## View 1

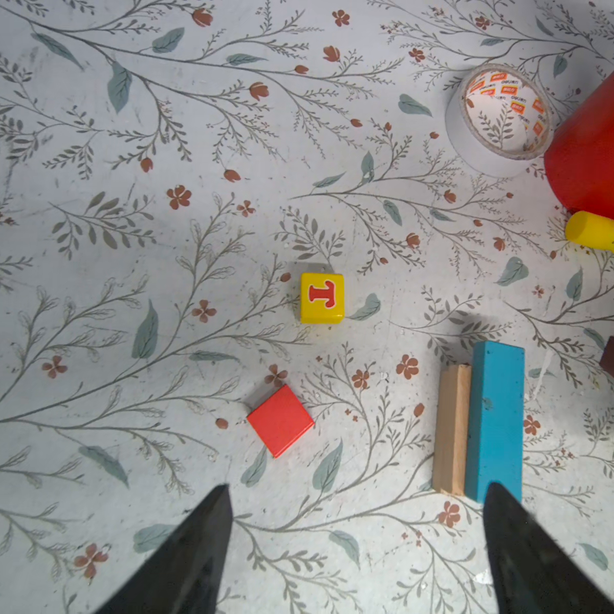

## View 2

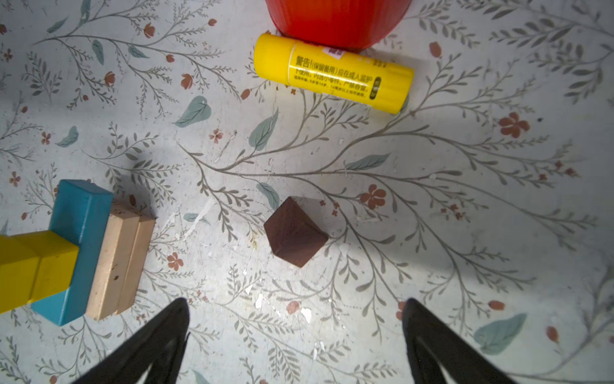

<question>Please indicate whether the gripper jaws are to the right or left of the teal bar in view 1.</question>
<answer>left</answer>
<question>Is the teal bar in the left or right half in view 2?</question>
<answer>left</answer>
